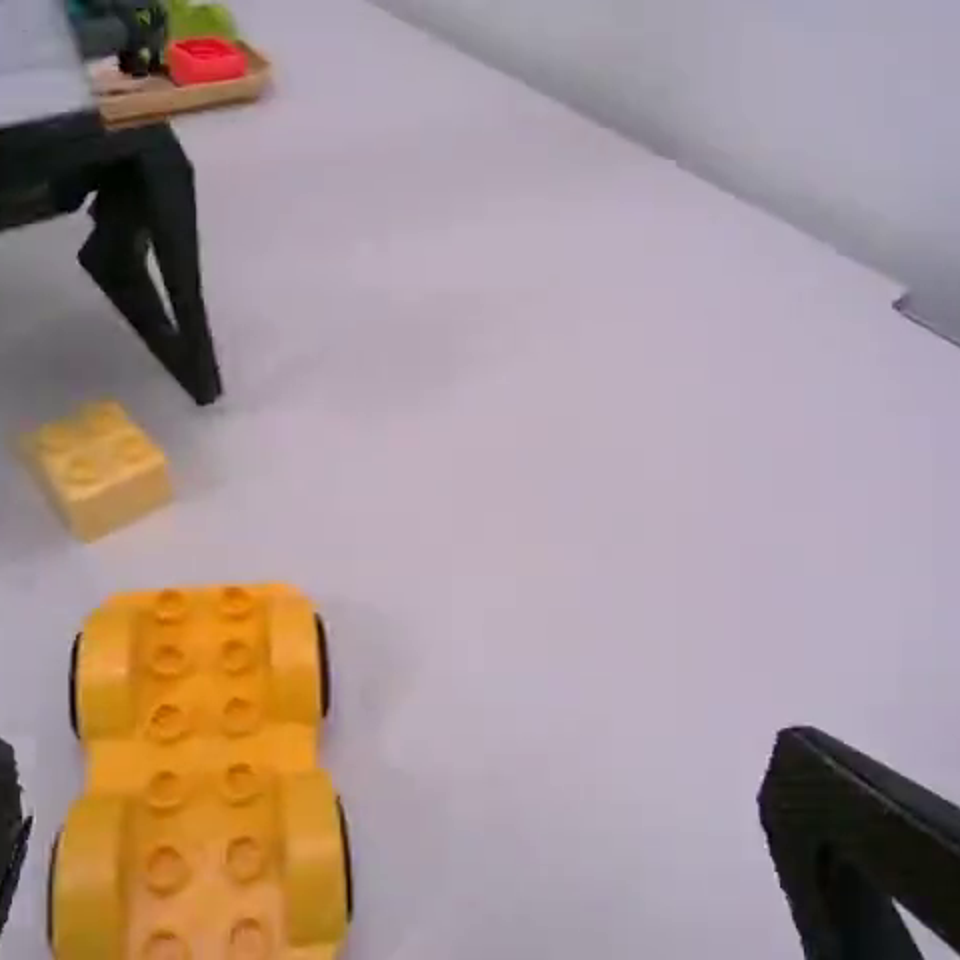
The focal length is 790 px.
### In this wrist-cam shot, is the small pale yellow block at (97, 465) on the left or the right side of the fingers?
Left.

### Is the small pale yellow block at (97, 465) beyond where the jaws end up after a 300 mm advance along their pointing direction? (Y/N)
N.

